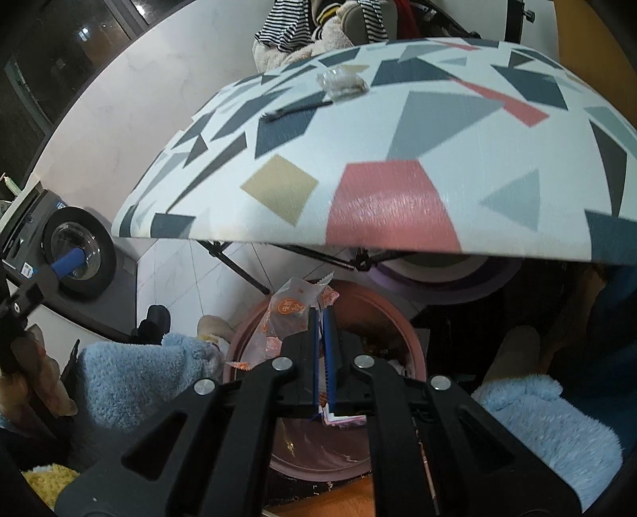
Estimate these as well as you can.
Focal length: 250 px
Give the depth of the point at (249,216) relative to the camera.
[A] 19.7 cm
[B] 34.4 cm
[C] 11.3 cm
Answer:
[A] 19.7 cm
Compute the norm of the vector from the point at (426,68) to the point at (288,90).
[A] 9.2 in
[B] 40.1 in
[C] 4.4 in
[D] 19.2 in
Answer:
[A] 9.2 in
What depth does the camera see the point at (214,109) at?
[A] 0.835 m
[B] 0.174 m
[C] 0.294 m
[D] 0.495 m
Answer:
[D] 0.495 m
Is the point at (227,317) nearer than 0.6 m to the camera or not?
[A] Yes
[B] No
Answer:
[B] No
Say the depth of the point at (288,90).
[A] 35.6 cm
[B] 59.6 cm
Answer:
[A] 35.6 cm
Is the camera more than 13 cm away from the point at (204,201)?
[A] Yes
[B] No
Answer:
[A] Yes
